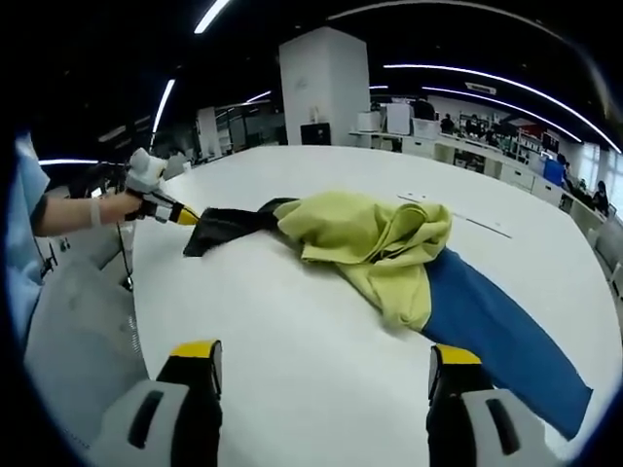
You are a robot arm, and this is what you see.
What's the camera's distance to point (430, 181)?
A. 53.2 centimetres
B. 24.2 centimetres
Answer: A
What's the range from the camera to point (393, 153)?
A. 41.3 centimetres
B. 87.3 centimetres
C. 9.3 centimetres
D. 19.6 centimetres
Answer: B
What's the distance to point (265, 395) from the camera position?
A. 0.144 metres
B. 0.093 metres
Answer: A
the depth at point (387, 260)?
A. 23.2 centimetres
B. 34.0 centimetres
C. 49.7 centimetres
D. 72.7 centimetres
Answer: A
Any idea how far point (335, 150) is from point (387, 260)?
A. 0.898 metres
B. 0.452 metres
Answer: A
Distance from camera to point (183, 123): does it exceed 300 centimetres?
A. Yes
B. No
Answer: A
